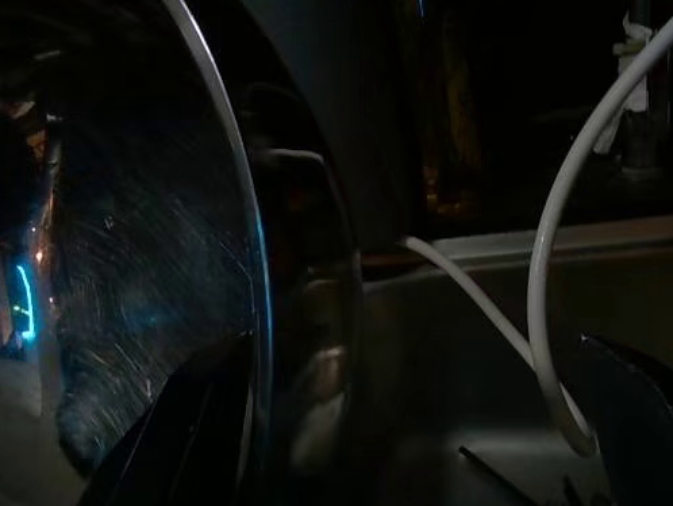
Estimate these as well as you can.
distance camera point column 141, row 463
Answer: 69 millimetres.
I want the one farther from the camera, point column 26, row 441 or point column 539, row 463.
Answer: Point column 539, row 463.
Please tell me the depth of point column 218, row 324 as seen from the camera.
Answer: 149 millimetres.
